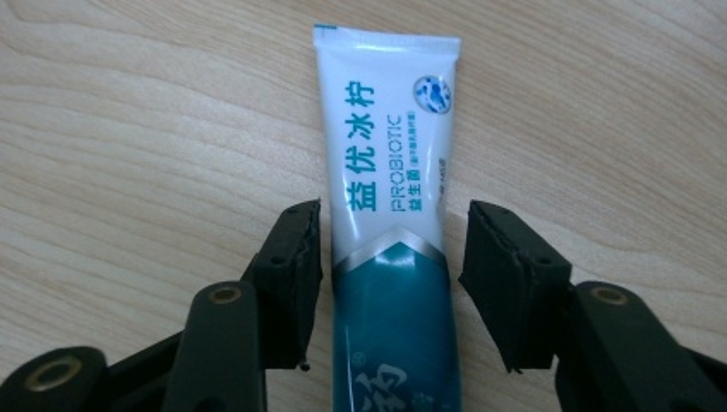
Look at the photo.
Q1. Which is farther away in this picture, pixel (415, 339) or the wooden table at (129, 172)?
A1. the wooden table at (129, 172)

Q2. Which is farther away in this picture, the toothpaste tube at (390, 213) or pixel (258, 59)?
A2. pixel (258, 59)

Q3. Which is farther away in this picture, pixel (127, 102) or pixel (333, 162)?
A3. pixel (127, 102)

Q4. how far away is pixel (516, 210) from the camera in this shot
A rough figure will do.
A4. around 118 mm

Q5. Camera distance of pixel (139, 325)? A rough figure will do.
A5. around 115 mm

Q6. Tell me the distance from the viewpoint to pixel (710, 172). A rough figure will do.
A6. around 119 mm

